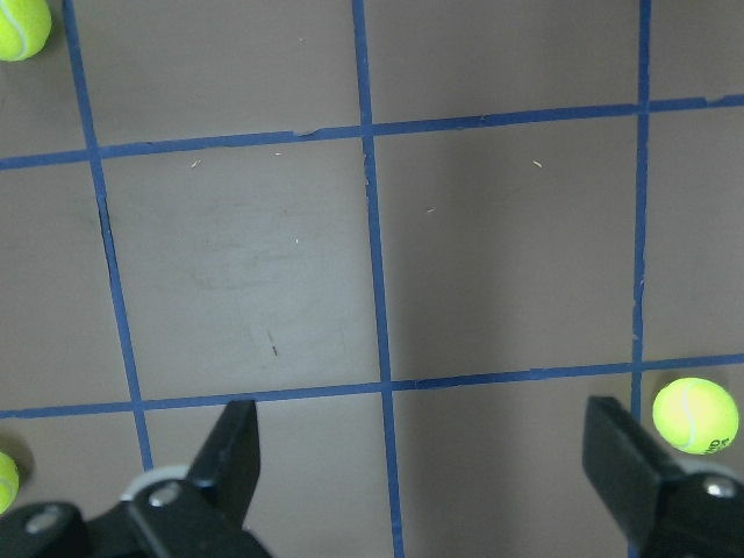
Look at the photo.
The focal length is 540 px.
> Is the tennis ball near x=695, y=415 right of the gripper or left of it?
Right
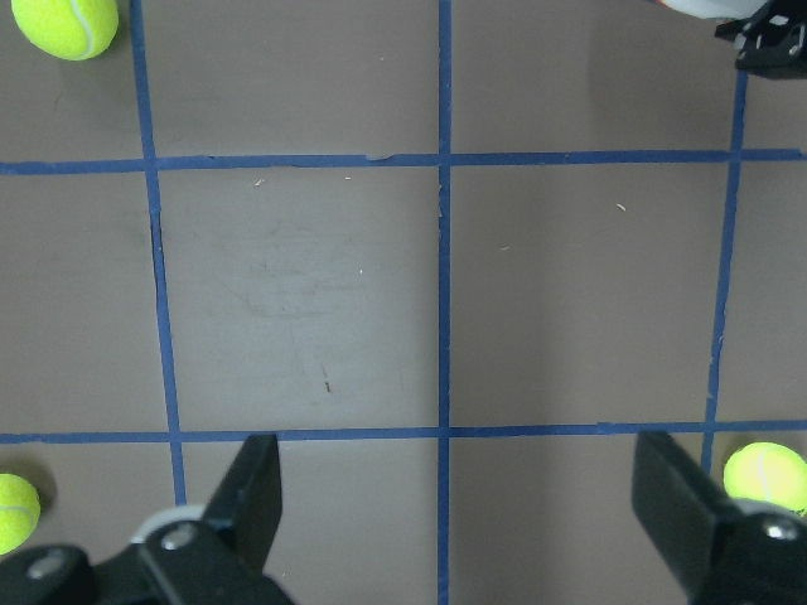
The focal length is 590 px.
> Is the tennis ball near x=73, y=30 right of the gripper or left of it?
Left
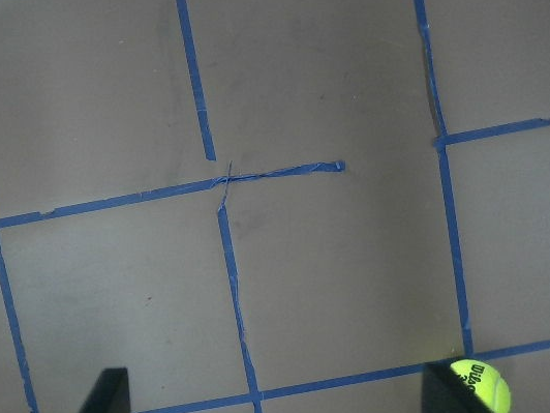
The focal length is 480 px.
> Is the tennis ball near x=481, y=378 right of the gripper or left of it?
Right
